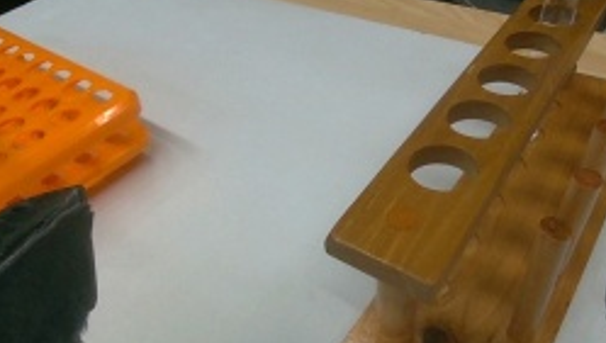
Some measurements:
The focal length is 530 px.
Find which of the counter seen at (244, 130) and the spot at pixel (492, 336) lies farther from the camera.
The counter seen at (244, 130).
what is distance of the spot at pixel (183, 276) to the camera
Round it.
10 inches.
Figure out whether the spot at pixel (578, 232) or the wooden rack seen at (475, 203) is nearer the camera.
The wooden rack seen at (475, 203).
Now find how far the wooden rack seen at (475, 203) is from the counter seen at (244, 130). Round it.
8 inches.
From the camera's point of view, is the spot at pixel (436, 183) or the spot at pixel (531, 83) farther away?
The spot at pixel (436, 183).
Need the farther of the spot at pixel (156, 227) and the spot at pixel (244, 144) from the camera.
The spot at pixel (244, 144).
Estimate the true distance between the spot at pixel (578, 232) and the spot at pixel (183, 276). Round it.
7 inches.
